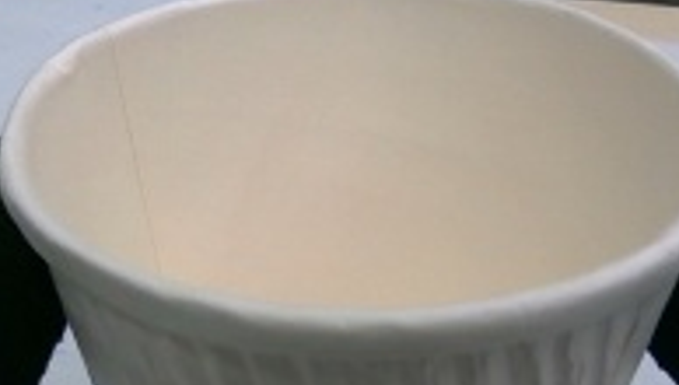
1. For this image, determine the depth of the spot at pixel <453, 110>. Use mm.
It's 118 millimetres away.
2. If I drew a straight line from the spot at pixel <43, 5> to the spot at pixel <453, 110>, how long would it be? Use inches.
Estimated: 12 inches.
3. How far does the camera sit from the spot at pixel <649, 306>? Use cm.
7 centimetres or so.
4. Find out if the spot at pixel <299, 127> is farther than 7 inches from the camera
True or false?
false
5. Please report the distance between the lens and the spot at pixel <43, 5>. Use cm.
36 centimetres, roughly.
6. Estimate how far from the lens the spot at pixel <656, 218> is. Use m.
0.09 metres or so.
